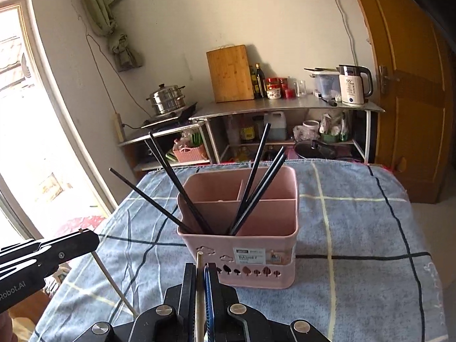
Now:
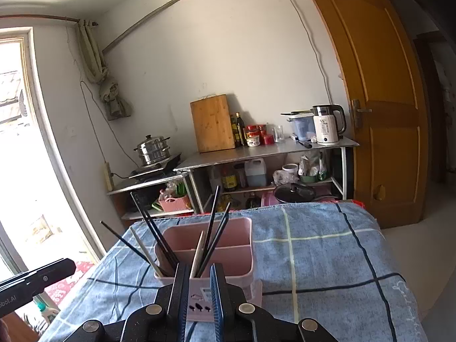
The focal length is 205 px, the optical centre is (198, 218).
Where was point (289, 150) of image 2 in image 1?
[311, 106]
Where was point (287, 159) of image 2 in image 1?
[308, 115]
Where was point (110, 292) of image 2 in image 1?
[122, 249]
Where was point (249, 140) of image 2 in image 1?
[269, 93]
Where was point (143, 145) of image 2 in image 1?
[156, 95]
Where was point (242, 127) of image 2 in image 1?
[262, 79]
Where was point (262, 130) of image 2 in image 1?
[283, 84]
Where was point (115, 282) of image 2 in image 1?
[128, 237]
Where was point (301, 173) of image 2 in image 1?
[322, 131]
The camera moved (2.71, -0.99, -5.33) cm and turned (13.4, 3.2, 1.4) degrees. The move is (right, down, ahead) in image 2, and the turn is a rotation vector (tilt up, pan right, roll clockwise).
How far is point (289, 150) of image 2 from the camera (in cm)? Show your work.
Same point in image 1: (311, 106)
Lens distortion: too large to triangulate
Estimated depth: about 107.4 cm
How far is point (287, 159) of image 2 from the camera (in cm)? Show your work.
Same point in image 1: (308, 115)
Lens distortion: too large to triangulate
Estimated depth: about 149.0 cm
